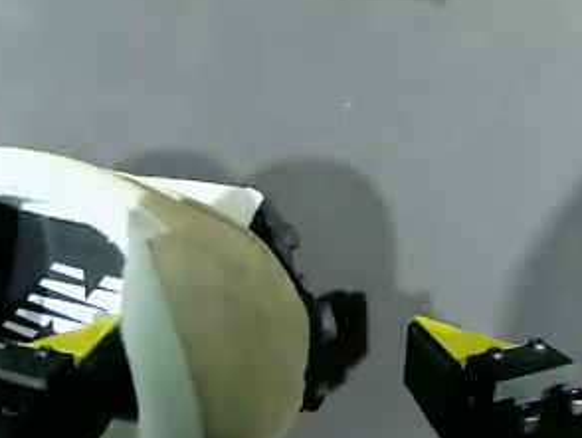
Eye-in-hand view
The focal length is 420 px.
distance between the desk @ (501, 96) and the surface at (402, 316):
11.6 cm
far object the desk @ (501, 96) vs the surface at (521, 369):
the desk @ (501, 96)
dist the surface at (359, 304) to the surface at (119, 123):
12.7 cm
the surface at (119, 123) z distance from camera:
16.5 cm
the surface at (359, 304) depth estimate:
17.2 cm
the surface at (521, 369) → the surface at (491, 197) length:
12.8 cm
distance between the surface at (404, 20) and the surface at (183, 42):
10.5 cm
